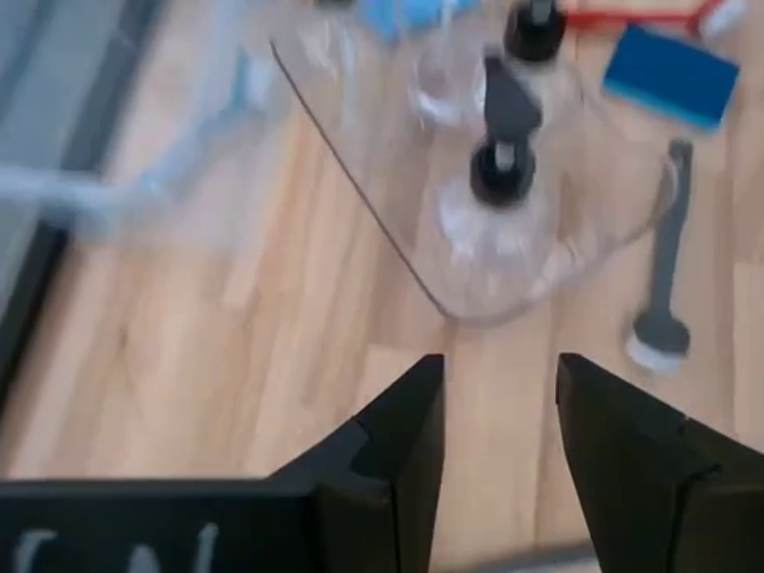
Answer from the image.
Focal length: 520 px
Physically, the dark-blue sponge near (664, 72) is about 10 cm in length.
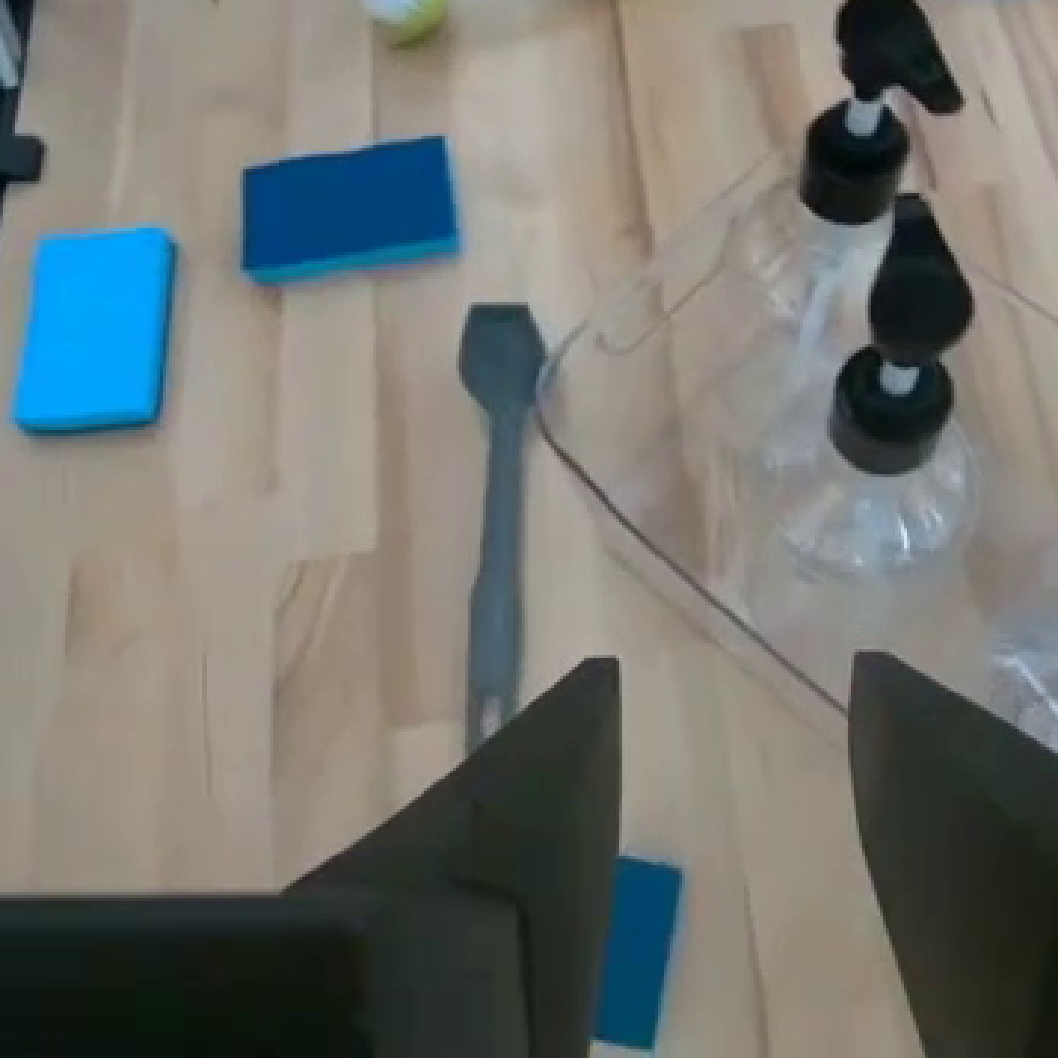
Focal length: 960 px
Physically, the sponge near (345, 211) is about 10 cm in length.
